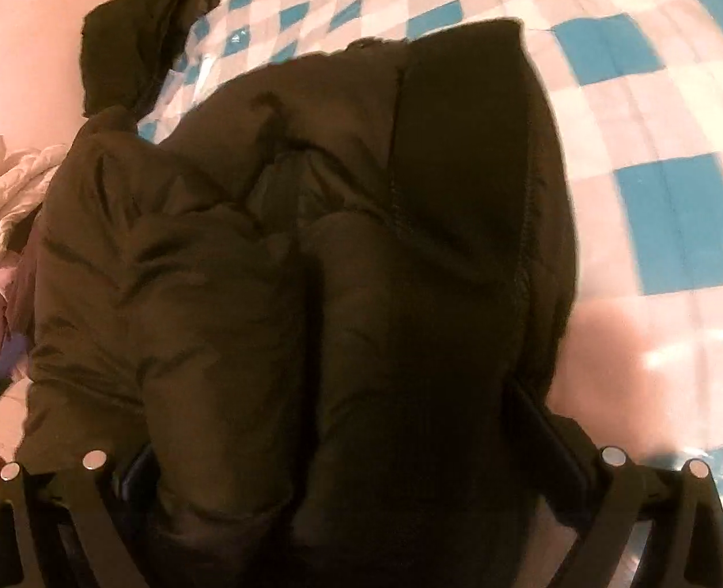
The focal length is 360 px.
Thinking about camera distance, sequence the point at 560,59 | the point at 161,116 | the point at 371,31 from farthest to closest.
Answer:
the point at 161,116 → the point at 371,31 → the point at 560,59

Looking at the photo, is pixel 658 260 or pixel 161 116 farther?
pixel 161 116

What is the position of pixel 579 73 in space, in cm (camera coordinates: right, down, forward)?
(11.0, -10.9, 12.6)

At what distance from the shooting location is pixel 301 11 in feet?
1.35

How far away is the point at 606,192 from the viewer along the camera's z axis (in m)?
0.11

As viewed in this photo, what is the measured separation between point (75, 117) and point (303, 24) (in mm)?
748

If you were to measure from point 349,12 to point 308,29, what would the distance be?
8.4 centimetres

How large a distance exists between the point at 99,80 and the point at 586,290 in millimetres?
999

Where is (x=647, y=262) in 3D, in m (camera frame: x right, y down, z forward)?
(0.100, -0.010, 0.094)

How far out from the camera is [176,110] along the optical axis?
52.1cm

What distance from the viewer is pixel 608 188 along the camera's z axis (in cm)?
10.9

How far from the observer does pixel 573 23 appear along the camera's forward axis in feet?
0.44

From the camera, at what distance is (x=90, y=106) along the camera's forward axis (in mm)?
596

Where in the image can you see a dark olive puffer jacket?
(328,267)

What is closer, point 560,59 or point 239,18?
point 560,59

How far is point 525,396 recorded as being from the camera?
0.09 m

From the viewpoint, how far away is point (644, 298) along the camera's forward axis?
0.301 feet

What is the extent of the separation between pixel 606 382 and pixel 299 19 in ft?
1.85
